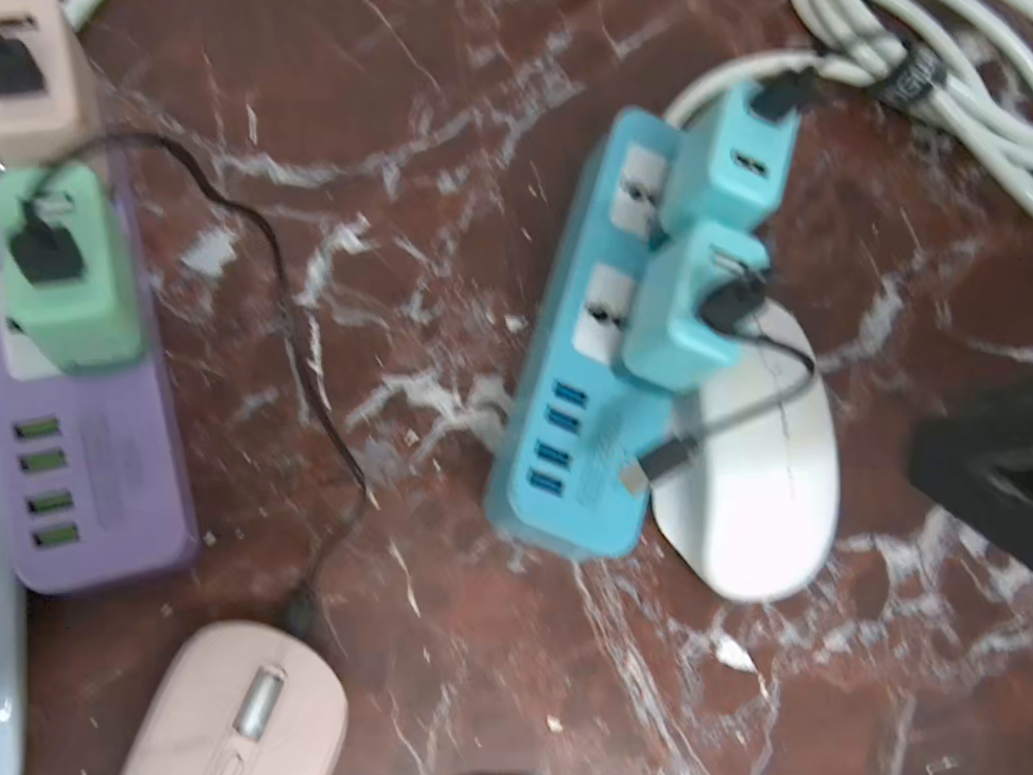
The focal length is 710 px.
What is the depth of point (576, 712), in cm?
26.4
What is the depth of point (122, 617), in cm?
23.9
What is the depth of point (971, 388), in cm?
32.3
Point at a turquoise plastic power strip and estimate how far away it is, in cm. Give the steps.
Location: (590, 417)
Edges: (553, 549), (675, 130)
Span in the image = sqrt((675 - 553)^2 + (549 - 130)^2) = 436 px
Physical span ≈ 16.0 cm
Depth = focal length * physical span / span in the image = 710 * 16.0 / 436 = 26.1 cm
